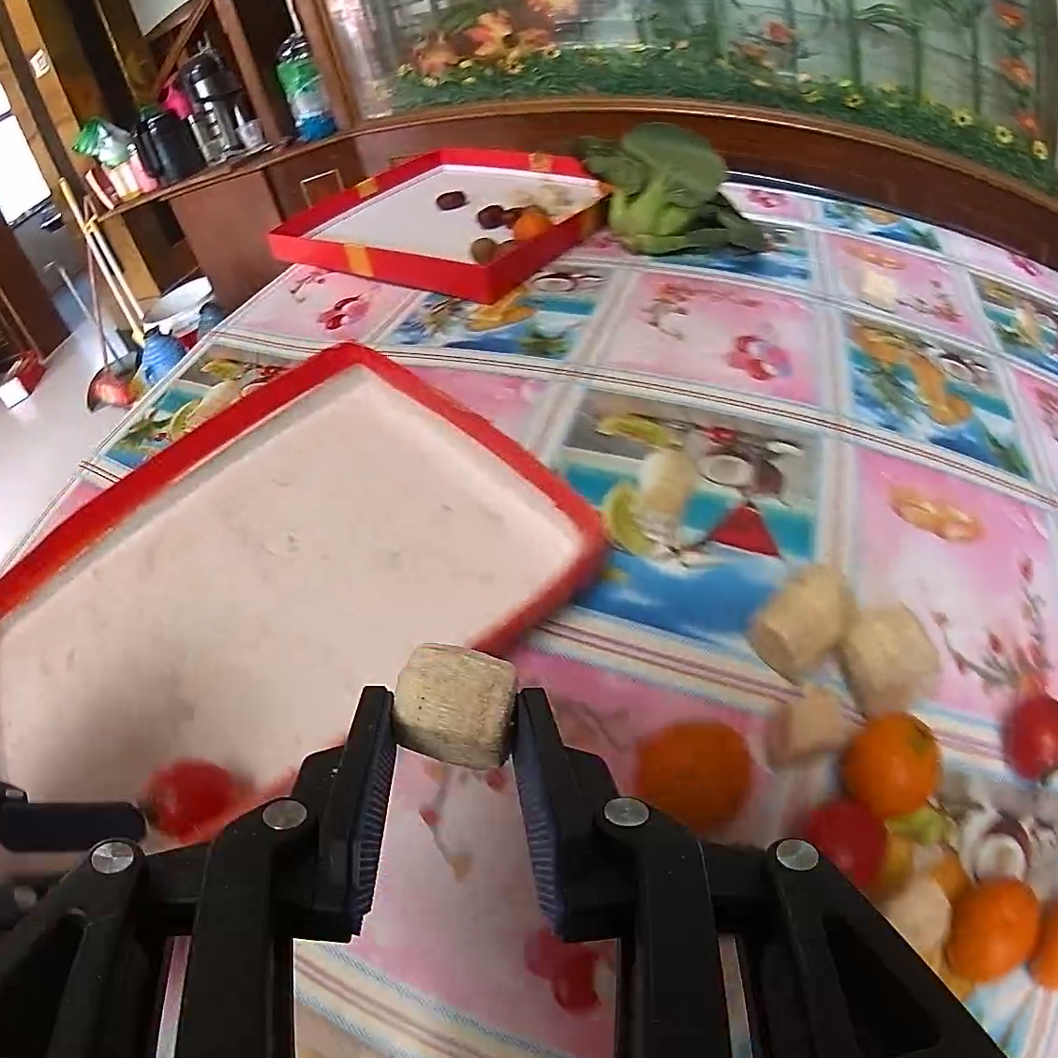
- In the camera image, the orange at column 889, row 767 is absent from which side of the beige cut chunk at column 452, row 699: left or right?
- Left
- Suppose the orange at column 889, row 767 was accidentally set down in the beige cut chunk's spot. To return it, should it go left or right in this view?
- Right
